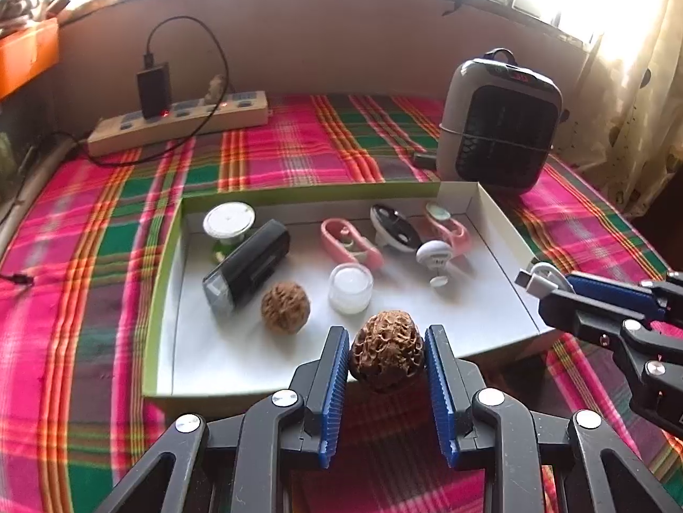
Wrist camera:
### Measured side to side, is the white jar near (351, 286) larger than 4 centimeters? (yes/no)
no

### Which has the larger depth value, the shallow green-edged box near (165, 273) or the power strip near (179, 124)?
power strip

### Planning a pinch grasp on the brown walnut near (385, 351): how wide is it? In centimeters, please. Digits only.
2.7

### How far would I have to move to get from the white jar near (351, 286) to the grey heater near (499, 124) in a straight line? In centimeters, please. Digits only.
20.2

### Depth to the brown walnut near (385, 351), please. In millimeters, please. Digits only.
102

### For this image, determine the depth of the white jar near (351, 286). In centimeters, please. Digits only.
19.0

